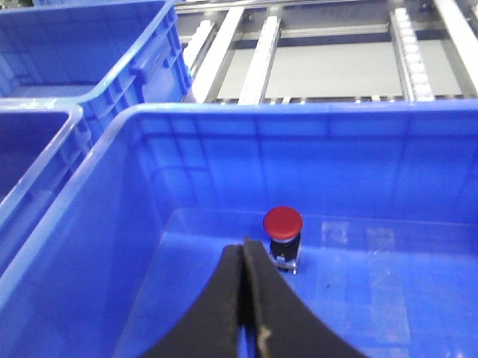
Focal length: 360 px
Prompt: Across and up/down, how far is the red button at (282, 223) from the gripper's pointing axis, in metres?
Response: Right by 0.042 metres and down by 0.101 metres

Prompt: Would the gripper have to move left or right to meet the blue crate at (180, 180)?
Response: Left

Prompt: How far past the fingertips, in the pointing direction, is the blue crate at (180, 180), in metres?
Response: About 0.311 metres

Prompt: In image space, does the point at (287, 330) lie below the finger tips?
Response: Yes

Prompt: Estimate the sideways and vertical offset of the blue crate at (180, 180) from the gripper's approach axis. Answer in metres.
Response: Left by 0.070 metres and down by 0.094 metres

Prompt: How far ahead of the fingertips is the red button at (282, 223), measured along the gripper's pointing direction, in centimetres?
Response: About 21.6 centimetres

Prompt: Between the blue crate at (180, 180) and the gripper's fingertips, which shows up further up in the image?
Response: The blue crate at (180, 180)

